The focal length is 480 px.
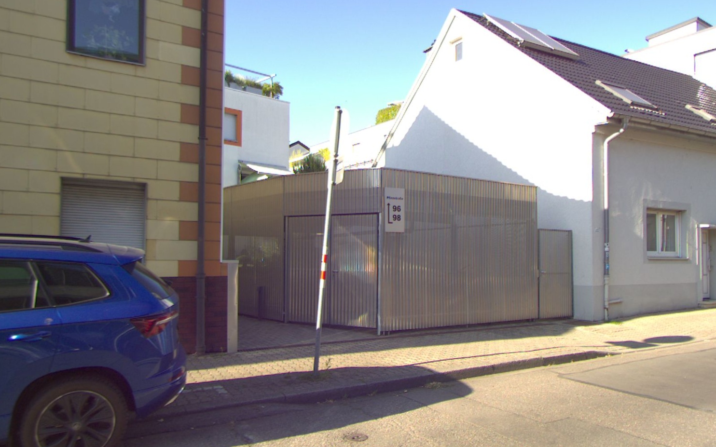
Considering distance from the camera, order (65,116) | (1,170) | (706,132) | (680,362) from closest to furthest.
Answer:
1. (1,170)
2. (65,116)
3. (680,362)
4. (706,132)

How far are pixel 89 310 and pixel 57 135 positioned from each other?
12.0ft

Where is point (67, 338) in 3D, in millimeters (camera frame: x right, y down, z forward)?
(-2090, 798, 3378)

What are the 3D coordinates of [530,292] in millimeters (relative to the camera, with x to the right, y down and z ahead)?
(3930, 1531, 10806)

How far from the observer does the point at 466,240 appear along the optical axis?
981 cm

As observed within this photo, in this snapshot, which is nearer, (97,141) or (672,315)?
(97,141)

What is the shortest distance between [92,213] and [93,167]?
0.65m

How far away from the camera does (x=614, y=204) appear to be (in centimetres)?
1176

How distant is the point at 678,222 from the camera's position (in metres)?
13.3

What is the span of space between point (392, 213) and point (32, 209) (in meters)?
5.57

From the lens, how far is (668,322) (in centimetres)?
1094

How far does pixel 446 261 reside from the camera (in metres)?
9.49

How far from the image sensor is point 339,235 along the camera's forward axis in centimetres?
910

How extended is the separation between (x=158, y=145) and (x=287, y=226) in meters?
3.41

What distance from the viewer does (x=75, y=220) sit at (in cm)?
639

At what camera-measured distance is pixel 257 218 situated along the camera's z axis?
1028 centimetres

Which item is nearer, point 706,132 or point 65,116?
point 65,116

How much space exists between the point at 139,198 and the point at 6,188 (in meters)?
1.49

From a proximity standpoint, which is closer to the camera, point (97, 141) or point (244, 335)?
point (97, 141)

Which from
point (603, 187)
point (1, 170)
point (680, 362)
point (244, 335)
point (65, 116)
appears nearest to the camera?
point (1, 170)

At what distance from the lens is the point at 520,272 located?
10698 millimetres

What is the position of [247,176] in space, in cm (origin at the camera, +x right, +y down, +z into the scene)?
(-649, -262, 2797)

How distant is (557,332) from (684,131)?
6546mm
